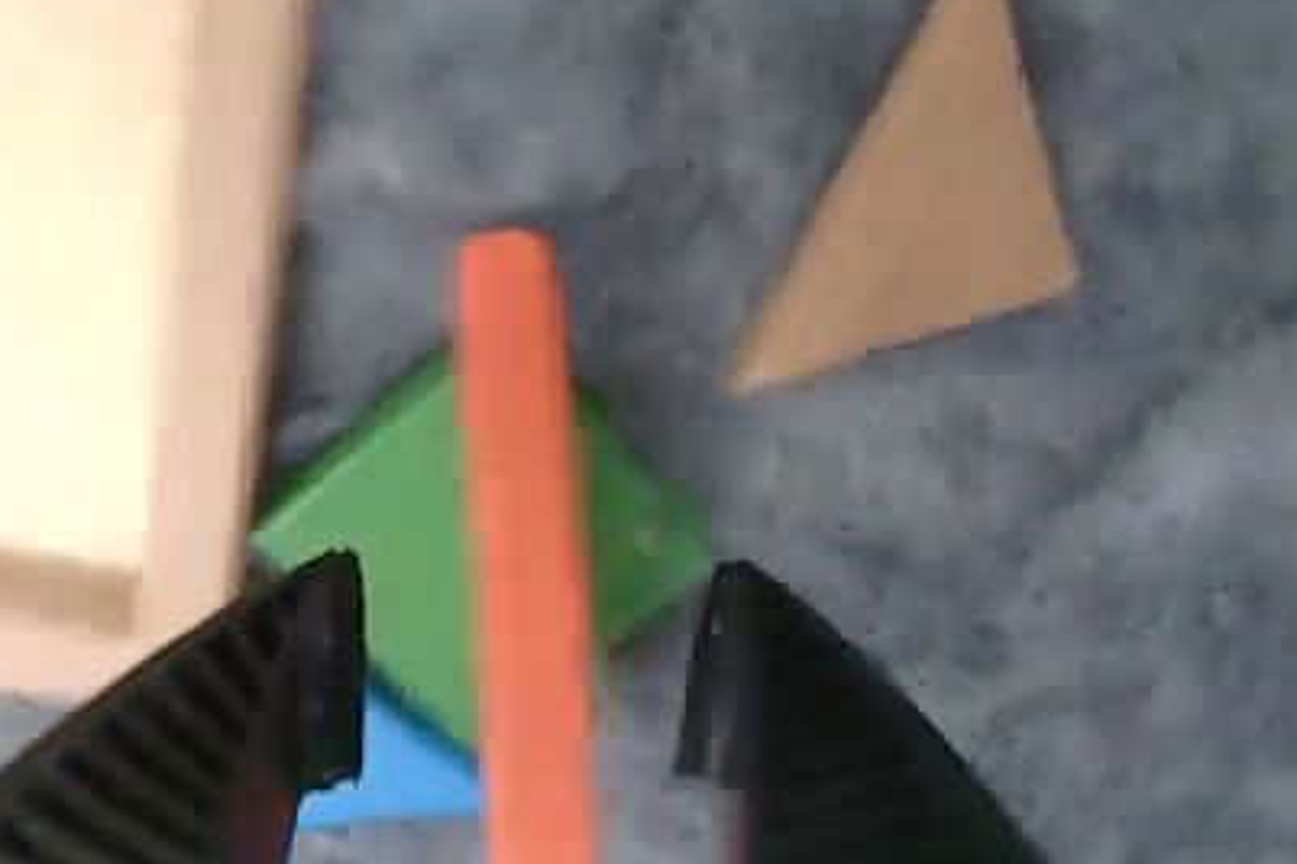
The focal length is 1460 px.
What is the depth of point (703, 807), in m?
0.17
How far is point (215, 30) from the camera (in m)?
0.13
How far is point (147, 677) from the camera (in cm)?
10.5
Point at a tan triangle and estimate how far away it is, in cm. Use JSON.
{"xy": [907, 218], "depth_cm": 14.2}
